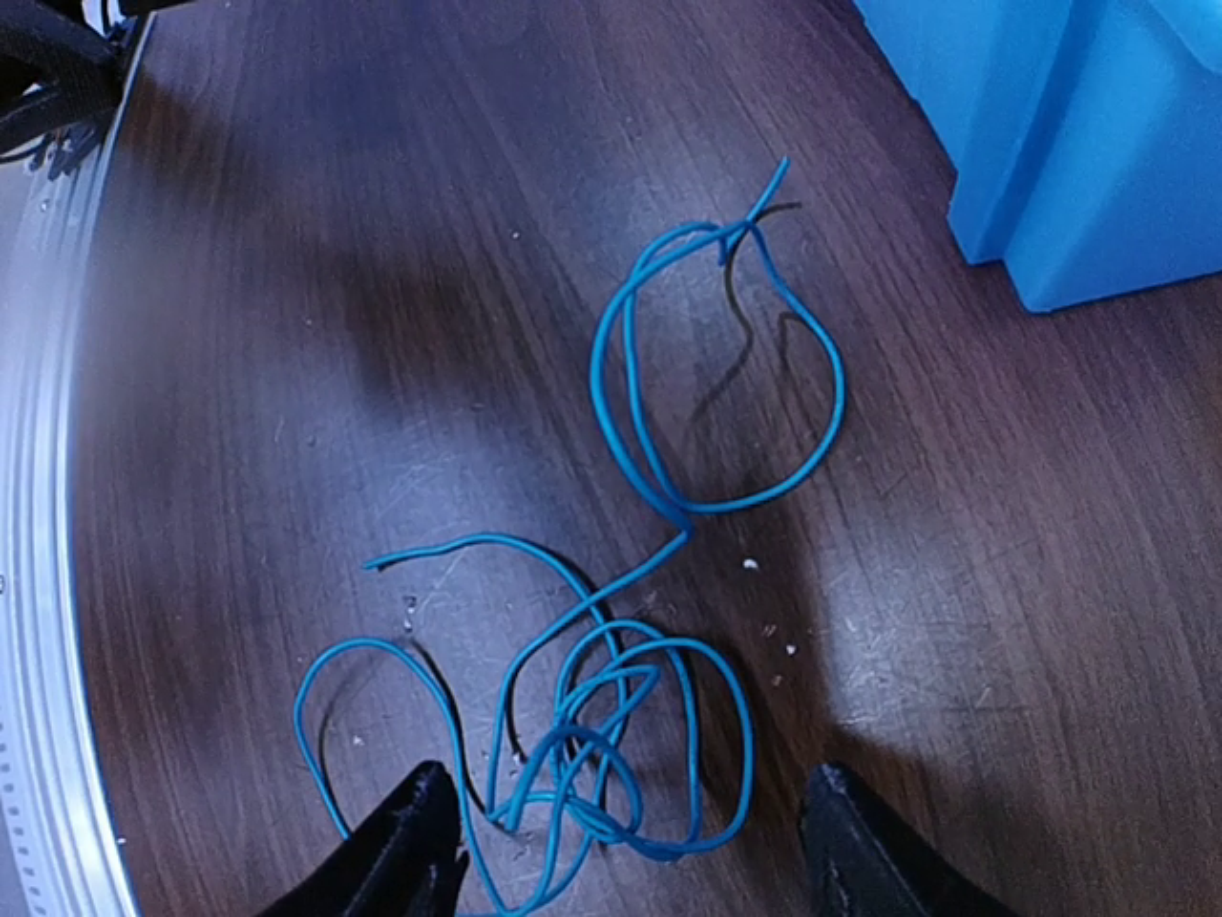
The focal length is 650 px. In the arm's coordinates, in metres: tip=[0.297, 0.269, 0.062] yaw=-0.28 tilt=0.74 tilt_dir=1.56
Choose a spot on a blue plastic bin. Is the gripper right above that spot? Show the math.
Blue plastic bin: pixel (1075, 109)
Going straight down, the gripper lands at: (683, 750)
Offset right in the image ≈ 0.087 m
Offset up in the image ≈ 0.104 m
Image right, in the arm's axes = (cos(yaw), sin(yaw)) = (cos(-0.28), sin(-0.28)) = (0.961, -0.276)
Image up, in the arm's axes = (-sin(yaw), cos(yaw)) = (0.276, 0.961)
Move = offset right × image right + offset up × image up = 0.087 × (0.961, -0.276) + 0.104 × (0.276, 0.961) = (0.112, 0.076) m
Target = tip + move = (0.297, 0.269) + (0.112, 0.076) = (0.409, 0.345) m
Distance to move = √(0.112² + 0.076²) = 0.135 m
Lined up (within 0.02 m)? 0.135 ≥ 0.02, so no
